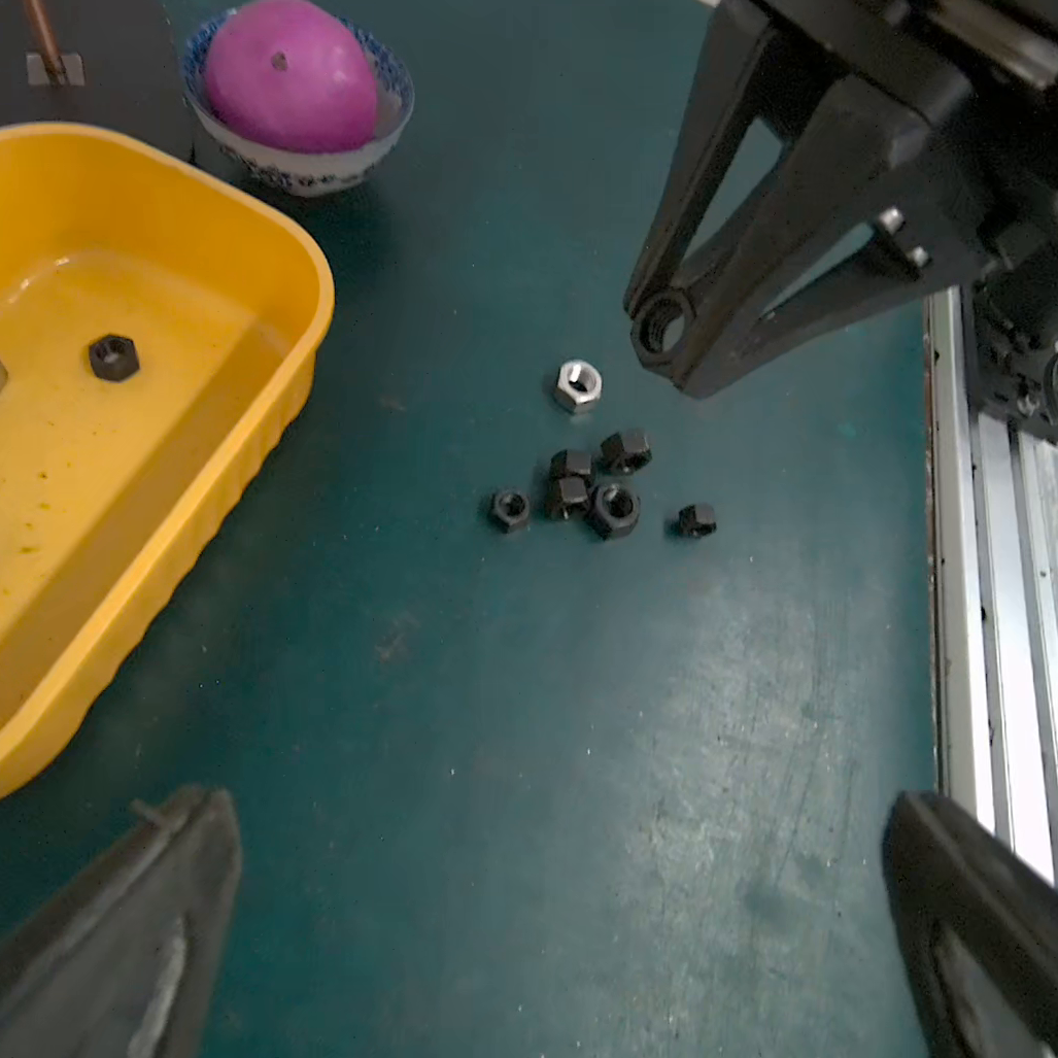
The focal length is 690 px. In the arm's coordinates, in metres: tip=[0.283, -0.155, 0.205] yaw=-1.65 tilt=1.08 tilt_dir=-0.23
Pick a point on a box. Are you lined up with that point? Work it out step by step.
Box: at (321, 288)
Spot straight below the gripper: (420, 896)
Error right in the image ≈ -0.069 m
Error up in the image ≈ 0.198 m
Image right, in the arm's axes = (cos(yaw), sin(yaw)) = (cos(-1.65), sin(-1.65)) = (-0.079, -0.997)
Image up, in the arm's axes = (-sin(yaw), cos(yaw)) = (0.997, -0.079)
Move = error right · image right + error up · image up = -0.069 · (-0.079, -0.997) + 0.198 · (0.997, -0.079) = (0.203, 0.053) m
New position = tip + move = (0.283, -0.155) + (0.203, 0.053) = (0.486, -0.102) m
Distance to move = √(0.203² + 0.053²) = 0.210 m
Lined up (within 0.02 m)? 0.210 ≥ 0.02, so no
